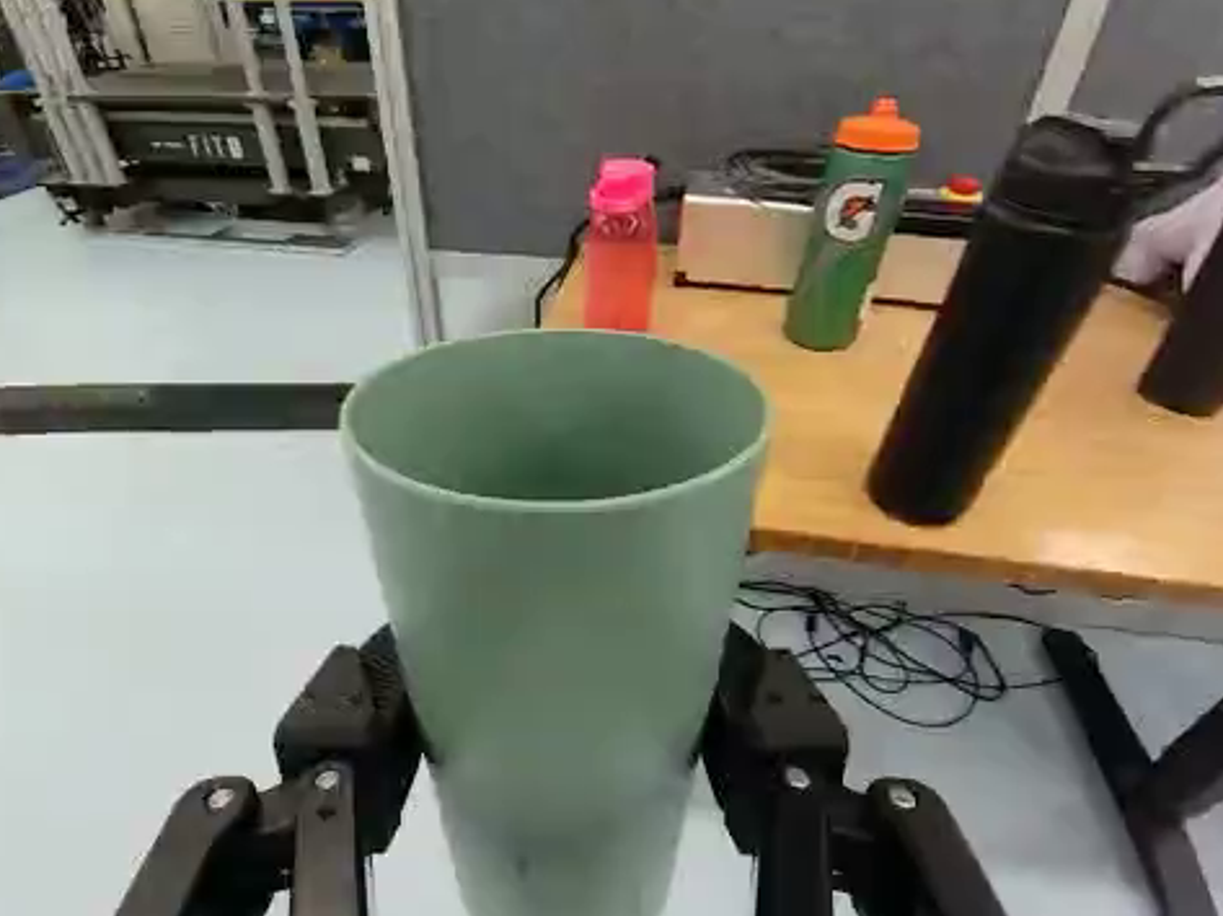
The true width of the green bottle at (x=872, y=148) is 71 mm.
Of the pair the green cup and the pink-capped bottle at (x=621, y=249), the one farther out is the pink-capped bottle.
